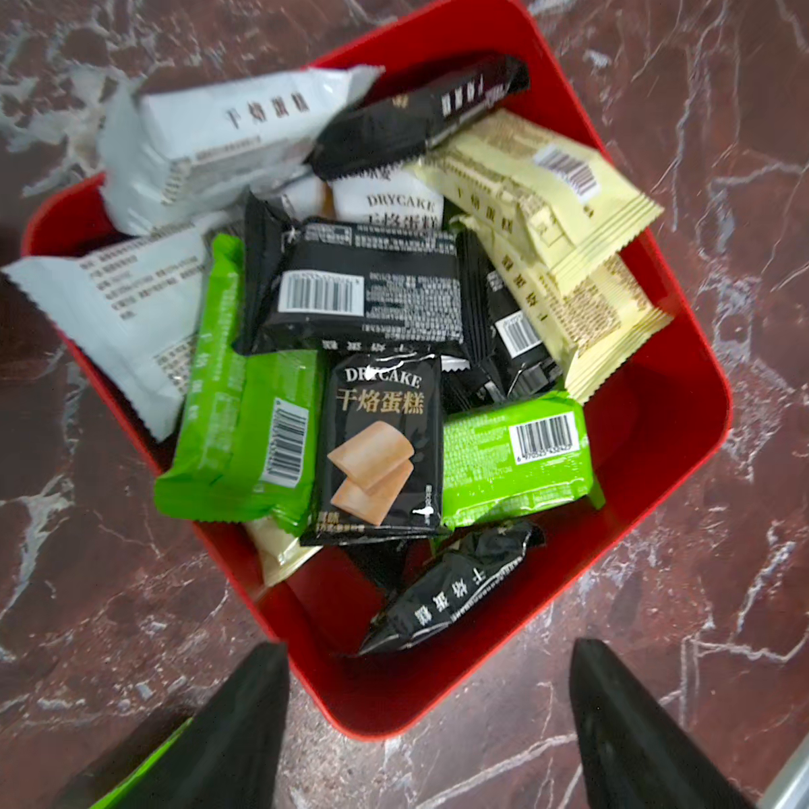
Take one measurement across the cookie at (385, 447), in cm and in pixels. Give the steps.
Real span ~ 4.3 cm
Opposite edges: (319, 446), (442, 449)
Span in pixels = sqrt((442 - 319)**2 + (449 - 446)**2) = 123 px
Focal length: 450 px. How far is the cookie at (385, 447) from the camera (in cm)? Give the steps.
Distance = focal length * real span / span in pixels = 450 * 4.3 / 123 = 15.7 cm
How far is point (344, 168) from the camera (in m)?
0.163
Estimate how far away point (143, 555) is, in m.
0.182
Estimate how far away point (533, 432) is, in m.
0.180
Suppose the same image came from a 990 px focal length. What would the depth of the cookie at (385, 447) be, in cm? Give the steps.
Distance = focal length * real span / span in pixels = 990 * 4.3 / 123 = 34.6 cm
